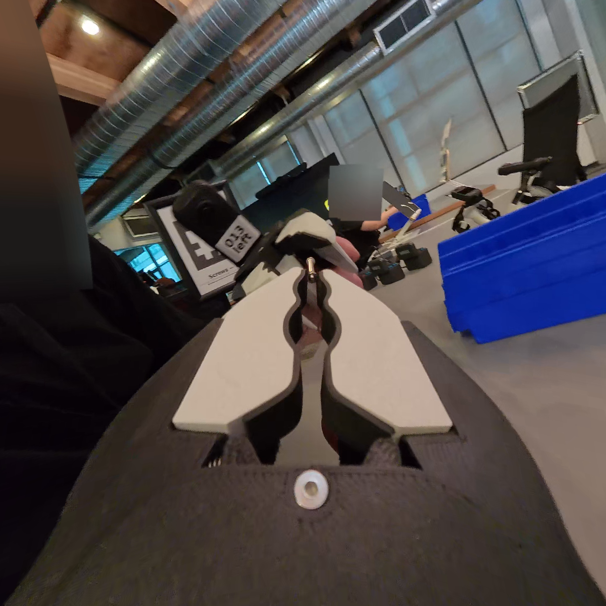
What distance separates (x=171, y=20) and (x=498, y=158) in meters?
4.575

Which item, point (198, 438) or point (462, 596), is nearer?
point (462, 596)

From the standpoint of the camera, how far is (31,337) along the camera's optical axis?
24.0 cm

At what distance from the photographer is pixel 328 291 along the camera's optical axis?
0.110 meters

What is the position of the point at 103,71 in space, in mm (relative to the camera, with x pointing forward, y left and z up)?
(2919, 2057, 2411)

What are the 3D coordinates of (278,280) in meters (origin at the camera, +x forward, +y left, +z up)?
(0.115, 0.009, 0.009)

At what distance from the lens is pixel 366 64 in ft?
12.391

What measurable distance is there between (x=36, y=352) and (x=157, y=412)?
250 mm

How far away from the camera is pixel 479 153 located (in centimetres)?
430.3

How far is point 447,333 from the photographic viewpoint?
418mm

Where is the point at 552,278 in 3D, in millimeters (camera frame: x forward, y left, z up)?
(289, -260, 26)

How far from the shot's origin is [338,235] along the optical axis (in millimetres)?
2285

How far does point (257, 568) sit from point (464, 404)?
0.054 m

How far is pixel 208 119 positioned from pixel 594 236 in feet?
13.071

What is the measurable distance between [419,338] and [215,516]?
68mm

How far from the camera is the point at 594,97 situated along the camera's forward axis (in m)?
1.270

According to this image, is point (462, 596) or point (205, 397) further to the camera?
point (205, 397)

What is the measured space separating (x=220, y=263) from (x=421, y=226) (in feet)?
4.405

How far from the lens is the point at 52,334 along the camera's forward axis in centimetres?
26.0

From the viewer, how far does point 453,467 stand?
0.190 ft
